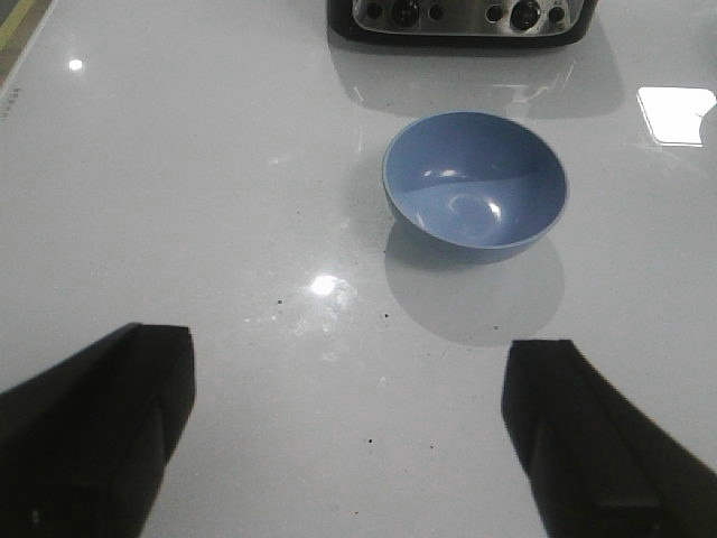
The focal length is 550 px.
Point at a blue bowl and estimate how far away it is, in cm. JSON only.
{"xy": [476, 184], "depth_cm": 46.0}
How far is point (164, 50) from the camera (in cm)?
57.1
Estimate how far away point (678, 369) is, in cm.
37.7
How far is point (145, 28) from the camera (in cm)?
59.3
